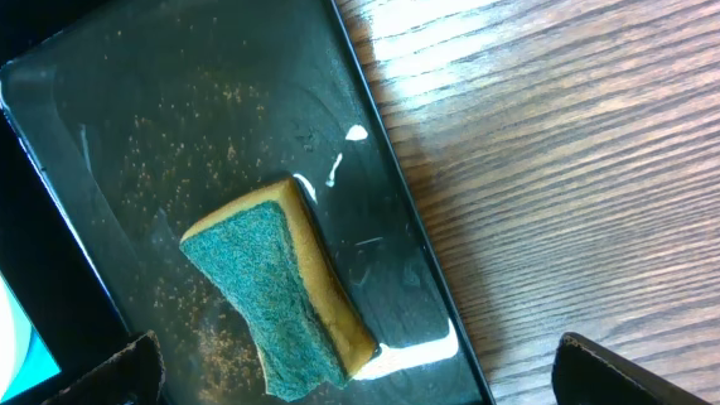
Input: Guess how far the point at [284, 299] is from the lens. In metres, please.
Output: 0.177 metres
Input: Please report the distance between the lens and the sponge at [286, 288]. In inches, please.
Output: 7.0 inches
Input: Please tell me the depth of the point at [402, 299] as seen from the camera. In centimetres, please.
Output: 19.9 centimetres
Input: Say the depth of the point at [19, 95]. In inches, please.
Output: 7.9 inches
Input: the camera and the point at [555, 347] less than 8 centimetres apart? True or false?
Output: false
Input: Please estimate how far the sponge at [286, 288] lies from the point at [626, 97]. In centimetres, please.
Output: 16.0 centimetres
